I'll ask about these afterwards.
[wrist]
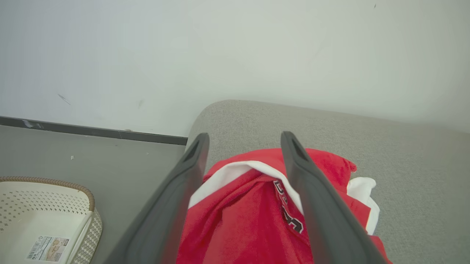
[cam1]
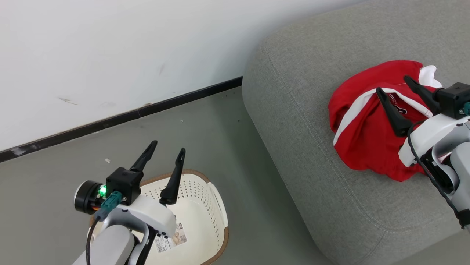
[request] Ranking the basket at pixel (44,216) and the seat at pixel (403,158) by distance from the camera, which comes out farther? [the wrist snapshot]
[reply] the basket
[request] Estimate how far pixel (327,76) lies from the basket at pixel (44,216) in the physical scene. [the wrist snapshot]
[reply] 82.4 cm
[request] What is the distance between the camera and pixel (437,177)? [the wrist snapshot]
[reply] 30.2 cm
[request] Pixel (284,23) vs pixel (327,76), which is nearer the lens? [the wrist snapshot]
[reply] pixel (284,23)
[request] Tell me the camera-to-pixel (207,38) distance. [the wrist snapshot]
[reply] 41.5 cm
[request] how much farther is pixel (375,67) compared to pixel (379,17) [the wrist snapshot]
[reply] 8.1 cm
